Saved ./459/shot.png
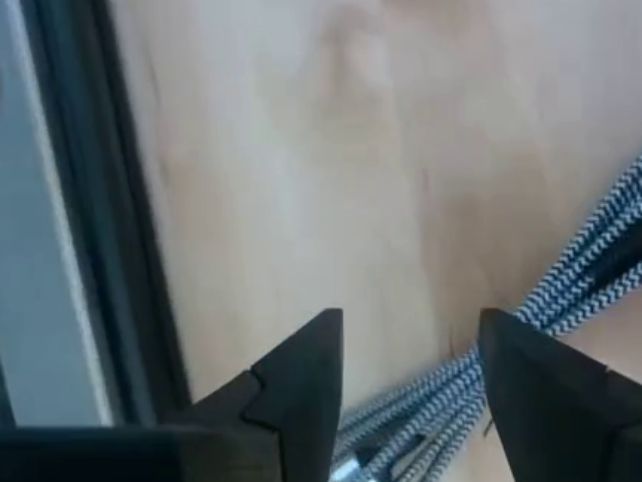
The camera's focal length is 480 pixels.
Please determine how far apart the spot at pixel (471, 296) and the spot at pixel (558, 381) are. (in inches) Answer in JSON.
{"result_in": 2.8}
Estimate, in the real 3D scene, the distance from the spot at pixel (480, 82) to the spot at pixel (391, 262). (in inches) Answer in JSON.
{"result_in": 2.3}
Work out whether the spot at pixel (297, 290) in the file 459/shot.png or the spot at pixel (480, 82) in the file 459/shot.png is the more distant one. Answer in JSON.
{"result": "spot at pixel (297, 290) in the file 459/shot.png"}
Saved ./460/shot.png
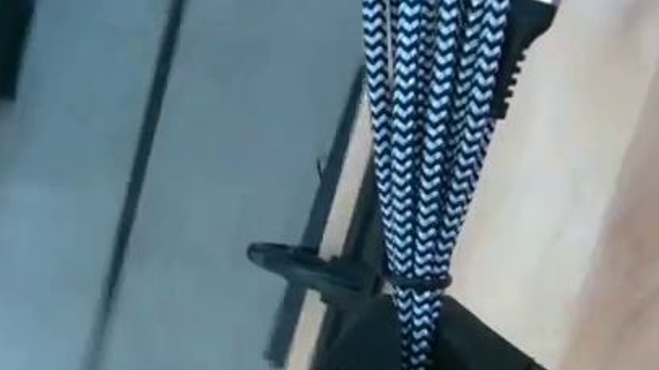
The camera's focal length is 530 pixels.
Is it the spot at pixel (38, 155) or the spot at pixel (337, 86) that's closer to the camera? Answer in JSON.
{"result": "spot at pixel (337, 86)"}
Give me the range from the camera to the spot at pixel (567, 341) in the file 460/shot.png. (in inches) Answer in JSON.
{"result_in": 8.7}
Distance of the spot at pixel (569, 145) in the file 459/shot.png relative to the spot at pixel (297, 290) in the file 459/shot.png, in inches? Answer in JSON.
{"result_in": 3.6}
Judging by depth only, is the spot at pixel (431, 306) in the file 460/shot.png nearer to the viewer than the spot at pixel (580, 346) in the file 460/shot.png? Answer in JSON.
{"result": true}
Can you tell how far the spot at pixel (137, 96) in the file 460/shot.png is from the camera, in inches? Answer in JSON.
{"result_in": 75.7}
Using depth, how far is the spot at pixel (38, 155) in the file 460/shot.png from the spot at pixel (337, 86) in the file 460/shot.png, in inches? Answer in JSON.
{"result_in": 59.1}
